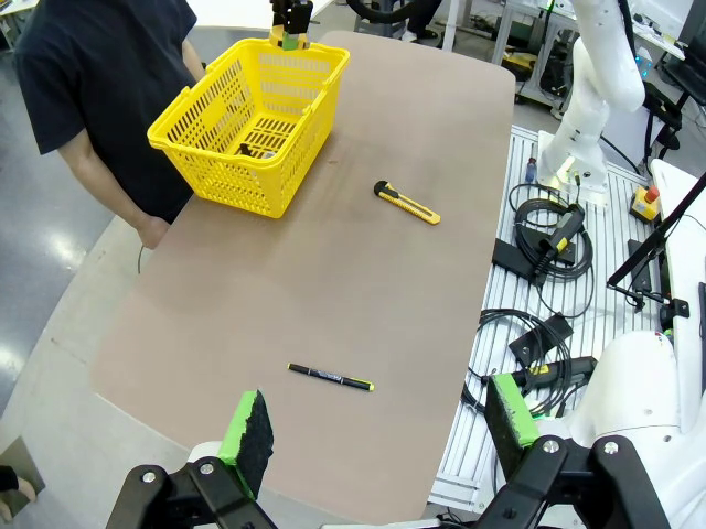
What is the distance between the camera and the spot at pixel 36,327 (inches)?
around 60.3 inches
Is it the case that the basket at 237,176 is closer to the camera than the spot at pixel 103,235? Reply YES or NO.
YES
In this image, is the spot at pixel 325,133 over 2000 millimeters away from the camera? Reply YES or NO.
NO
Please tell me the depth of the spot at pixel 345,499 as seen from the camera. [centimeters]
around 49.9 centimeters
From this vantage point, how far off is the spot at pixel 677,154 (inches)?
around 82.9 inches
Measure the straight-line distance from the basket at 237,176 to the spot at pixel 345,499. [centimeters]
around 51.7 centimeters
